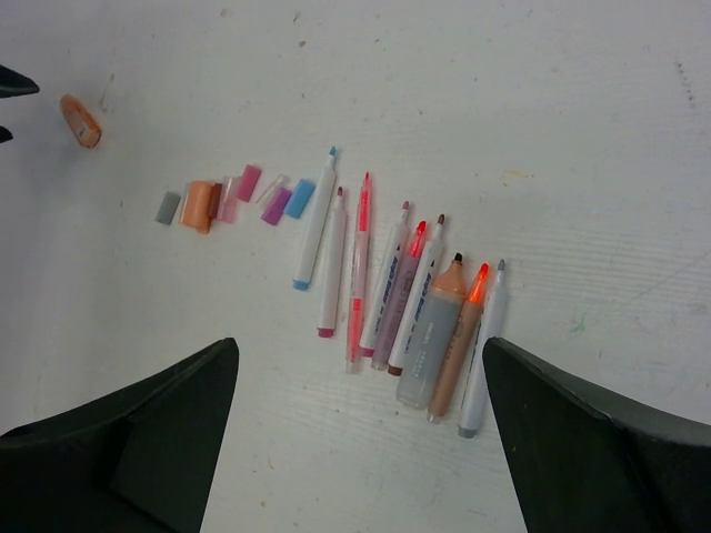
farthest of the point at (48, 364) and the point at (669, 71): point at (48, 364)
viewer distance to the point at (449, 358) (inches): 11
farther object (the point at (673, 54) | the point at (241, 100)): point at (241, 100)
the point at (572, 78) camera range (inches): 11
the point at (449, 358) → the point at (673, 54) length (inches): 9
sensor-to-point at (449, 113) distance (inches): 12
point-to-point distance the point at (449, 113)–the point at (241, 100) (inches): 8
